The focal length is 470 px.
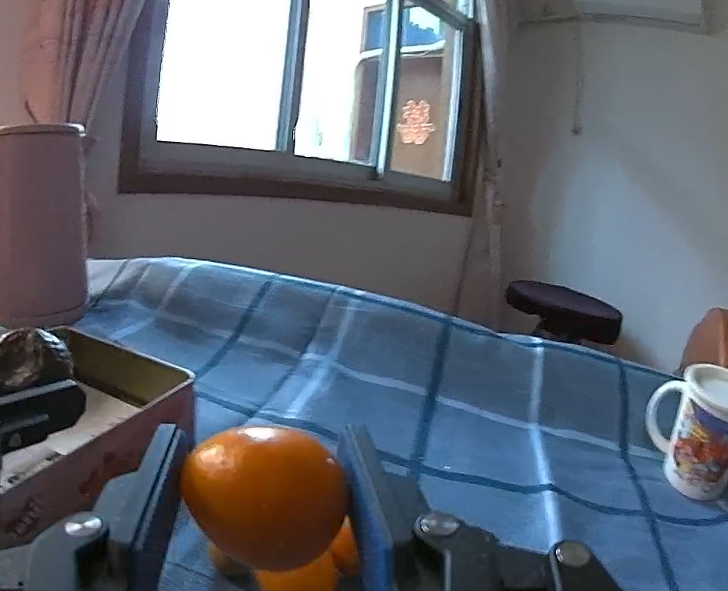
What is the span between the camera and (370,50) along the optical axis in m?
1.835

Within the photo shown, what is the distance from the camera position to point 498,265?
2580 millimetres

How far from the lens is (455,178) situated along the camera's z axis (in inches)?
94.87

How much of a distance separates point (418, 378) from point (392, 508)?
0.360 meters

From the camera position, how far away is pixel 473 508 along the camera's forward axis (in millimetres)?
283

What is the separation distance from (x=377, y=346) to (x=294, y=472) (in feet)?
1.218

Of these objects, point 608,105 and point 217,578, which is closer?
point 217,578

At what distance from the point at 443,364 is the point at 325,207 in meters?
1.350

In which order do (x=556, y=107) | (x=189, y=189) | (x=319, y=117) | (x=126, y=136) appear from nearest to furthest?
(x=126, y=136)
(x=189, y=189)
(x=319, y=117)
(x=556, y=107)

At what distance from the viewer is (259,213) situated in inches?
59.19

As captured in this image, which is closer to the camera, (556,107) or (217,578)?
(217,578)

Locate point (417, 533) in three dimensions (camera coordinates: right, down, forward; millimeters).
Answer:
(11, 41, 74)

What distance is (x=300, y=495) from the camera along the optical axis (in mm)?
90

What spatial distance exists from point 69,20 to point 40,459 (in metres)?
1.072

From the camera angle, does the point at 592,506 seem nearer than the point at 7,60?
Yes

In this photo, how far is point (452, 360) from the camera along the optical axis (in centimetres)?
45.7

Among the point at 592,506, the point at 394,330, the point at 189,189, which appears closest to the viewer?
the point at 592,506

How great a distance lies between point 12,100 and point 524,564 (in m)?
1.281

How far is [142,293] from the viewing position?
508mm

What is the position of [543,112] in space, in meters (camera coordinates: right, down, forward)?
(1.097, -1.052, 2.428)

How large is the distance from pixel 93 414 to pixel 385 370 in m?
0.266

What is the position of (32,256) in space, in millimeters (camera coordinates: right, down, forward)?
(-350, -48, 401)

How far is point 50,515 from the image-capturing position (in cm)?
16.9
